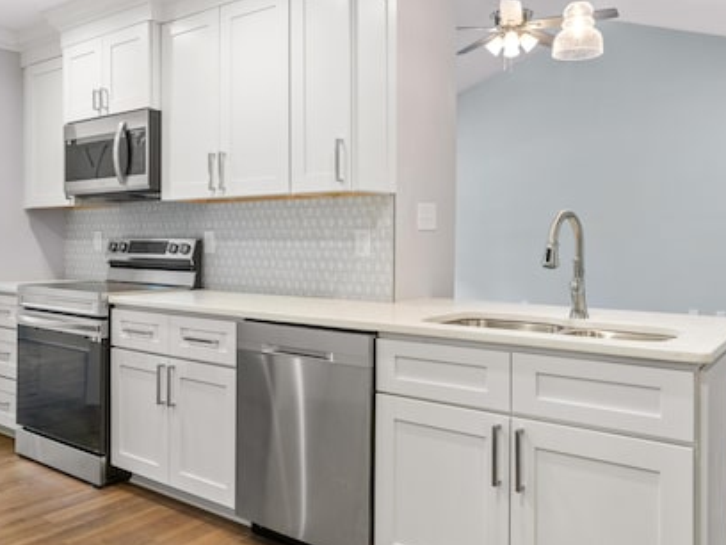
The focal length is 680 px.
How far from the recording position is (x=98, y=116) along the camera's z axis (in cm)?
358

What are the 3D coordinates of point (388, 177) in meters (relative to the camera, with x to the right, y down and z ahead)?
(0.11, -0.41, 2.94)

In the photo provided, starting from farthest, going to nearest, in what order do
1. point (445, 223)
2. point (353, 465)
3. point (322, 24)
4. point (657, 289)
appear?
point (657, 289), point (445, 223), point (322, 24), point (353, 465)

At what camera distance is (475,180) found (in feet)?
29.3

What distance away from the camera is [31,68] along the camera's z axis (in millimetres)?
4091

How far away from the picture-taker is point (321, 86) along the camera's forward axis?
2.82m

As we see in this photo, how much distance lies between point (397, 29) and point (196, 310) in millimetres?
1480

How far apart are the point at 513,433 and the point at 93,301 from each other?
2.01 meters

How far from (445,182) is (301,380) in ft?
4.54

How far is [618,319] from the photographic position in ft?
7.97

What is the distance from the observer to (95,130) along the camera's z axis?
3.57 meters

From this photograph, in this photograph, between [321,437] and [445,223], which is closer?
[321,437]

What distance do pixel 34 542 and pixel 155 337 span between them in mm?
915

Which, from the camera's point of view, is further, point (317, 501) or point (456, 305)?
point (456, 305)

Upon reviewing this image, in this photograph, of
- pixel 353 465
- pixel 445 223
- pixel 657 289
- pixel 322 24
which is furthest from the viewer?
pixel 657 289

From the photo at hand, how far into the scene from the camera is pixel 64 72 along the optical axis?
12.2ft

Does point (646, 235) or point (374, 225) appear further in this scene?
point (646, 235)

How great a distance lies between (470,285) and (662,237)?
236 centimetres

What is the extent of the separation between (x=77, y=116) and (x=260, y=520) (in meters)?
2.47

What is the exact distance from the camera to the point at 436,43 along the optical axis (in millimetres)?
3257

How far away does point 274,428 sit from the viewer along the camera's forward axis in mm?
2509

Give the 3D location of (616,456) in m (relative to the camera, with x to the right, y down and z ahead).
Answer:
(0.65, 0.48, 1.87)

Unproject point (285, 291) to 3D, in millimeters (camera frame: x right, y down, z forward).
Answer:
(-387, 92, 3342)
